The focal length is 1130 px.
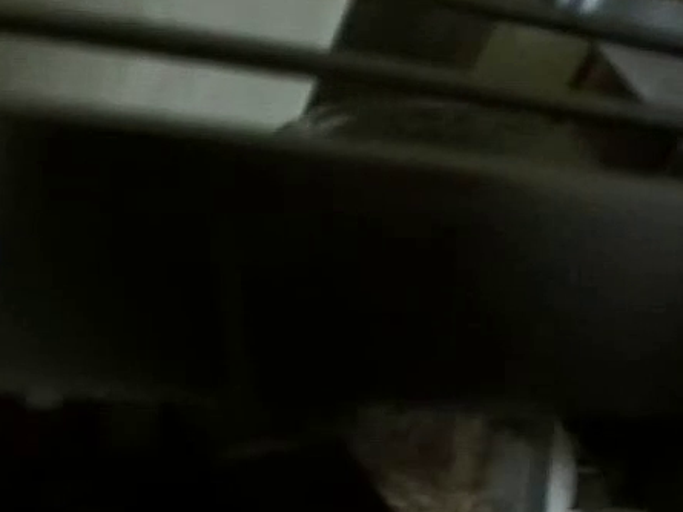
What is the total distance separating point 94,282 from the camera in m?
0.07

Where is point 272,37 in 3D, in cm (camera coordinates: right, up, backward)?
(-1.1, 3.3, -16.9)

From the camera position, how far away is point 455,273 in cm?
8.1

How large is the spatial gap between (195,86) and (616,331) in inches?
3.59

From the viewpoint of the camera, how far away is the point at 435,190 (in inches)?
2.96

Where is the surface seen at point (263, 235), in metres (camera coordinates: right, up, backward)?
(-0.005, 0.001, -0.073)

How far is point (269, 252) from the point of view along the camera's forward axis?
74mm

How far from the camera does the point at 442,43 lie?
177 millimetres

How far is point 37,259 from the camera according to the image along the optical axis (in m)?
0.07

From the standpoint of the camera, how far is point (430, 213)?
77 mm

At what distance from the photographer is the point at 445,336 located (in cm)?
8.5

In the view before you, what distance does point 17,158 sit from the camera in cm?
6.3

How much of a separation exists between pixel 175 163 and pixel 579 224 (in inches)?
1.24

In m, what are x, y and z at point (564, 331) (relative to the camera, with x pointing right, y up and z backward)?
(0.017, -0.006, -0.090)
